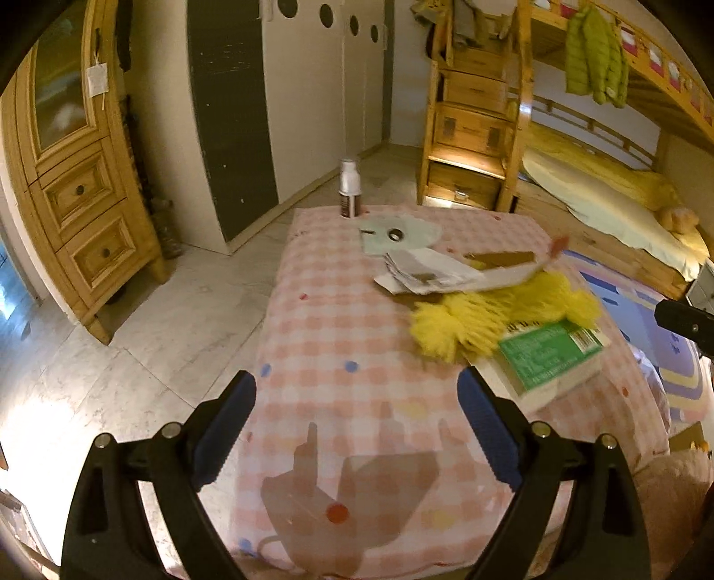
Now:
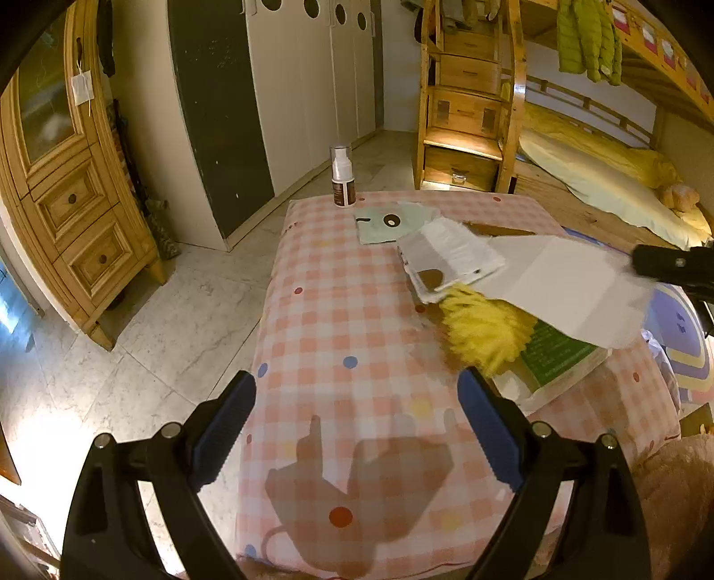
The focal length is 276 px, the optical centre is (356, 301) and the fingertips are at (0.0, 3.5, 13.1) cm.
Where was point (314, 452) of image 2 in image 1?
[312, 450]
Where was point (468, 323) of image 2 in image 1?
[463, 333]
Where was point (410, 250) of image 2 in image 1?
[411, 263]
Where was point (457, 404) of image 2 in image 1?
[453, 407]
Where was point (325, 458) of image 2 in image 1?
[322, 456]
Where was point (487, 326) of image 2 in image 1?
[481, 336]
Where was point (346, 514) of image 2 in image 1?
[341, 511]
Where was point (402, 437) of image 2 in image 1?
[398, 439]
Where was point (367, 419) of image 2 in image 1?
[365, 420]
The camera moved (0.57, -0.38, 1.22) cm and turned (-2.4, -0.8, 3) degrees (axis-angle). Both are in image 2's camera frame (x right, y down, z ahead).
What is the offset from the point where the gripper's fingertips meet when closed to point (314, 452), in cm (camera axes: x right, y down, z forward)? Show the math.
Same point in image 1: (312, 450)
Lens distortion: large, but it mostly cancels out here
Corrected for the turn = (312, 450) rotated by (2.4, 0.8, -3) degrees = (324, 437)
Parallax in y = 437 - 452 = -15 px
Pixels from centre = 437 - 301 = 136 px
Depth = (focal length · move down - pixels from centre · move ahead) / parallax = (276 · (-0.38) - 136 · 1.22) / (-15) = (-104.88 - 165.92) / (-15) = -270.8 / (-15) = 18.1 cm
Right of the camera ≈ -3.1 cm
Down from the camera ≈ 11.2 cm
Offset = (right, down, depth) - fingertips = (-3.1, 11.2, 18.1) - (0.0, 3.5, 13.1) = (-3.1, 7.7, 5.0) cm
Is that point where the fingertips would close? no
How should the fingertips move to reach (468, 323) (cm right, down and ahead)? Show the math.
Same point in image 1: (463, 333)
Lens distortion: small
Corrected for the turn = (463, 333) rotated by (2.4, 0.8, -3) degrees = (468, 316)
Parallax in y = 316 - 323 = -7 px, too small to triangulate
Depth ≈ 17.2 cm
Right of the camera ≈ 7.5 cm
Down from the camera ≈ 1.4 cm
Offset = (right, down, depth) - fingertips = (7.5, 1.4, 17.2) - (0.0, 3.5, 13.1) = (7.5, -2.1, 4.1) cm
Is that point where the fingertips would close? no
